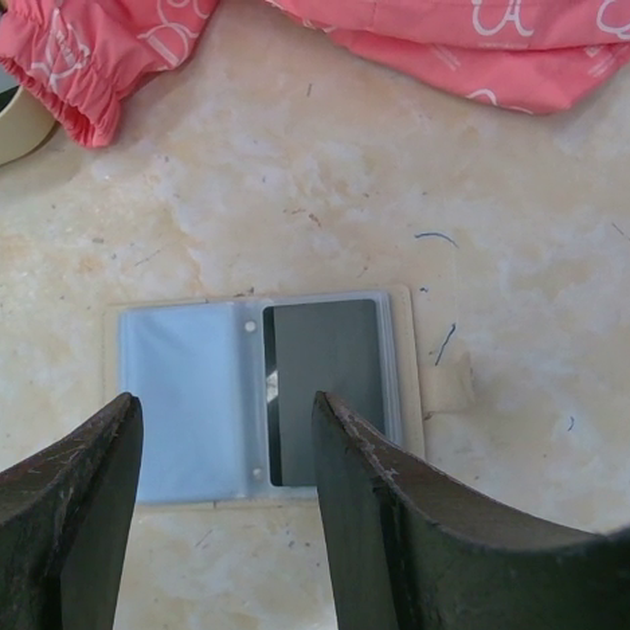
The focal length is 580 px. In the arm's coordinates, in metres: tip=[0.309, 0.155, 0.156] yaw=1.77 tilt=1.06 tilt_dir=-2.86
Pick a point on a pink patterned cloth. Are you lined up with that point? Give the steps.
Pink patterned cloth: pixel (520, 54)
Going straight down, the gripper lands at: (268, 420)
Error right in the image ≈ 0.119 m
Error up in the image ≈ 0.167 m
Image right, in the arm's axes = (cos(yaw), sin(yaw)) = (cos(1.77), sin(1.77)) = (-0.198, 0.980)
Image up, in the arm's axes = (-sin(yaw), cos(yaw)) = (-0.980, -0.198)
Move = error right × image right + error up × image up = 0.119 × (-0.198, 0.980) + 0.167 × (-0.980, -0.198) = (-0.187, 0.084) m
Target = tip + move = (0.309, 0.155) + (-0.187, 0.084) = (0.122, 0.239) m
Distance to move = √((-0.187)² + 0.084²) = 0.205 m
Lined up (within 0.02 m)? 0.205 ≥ 0.02, so no
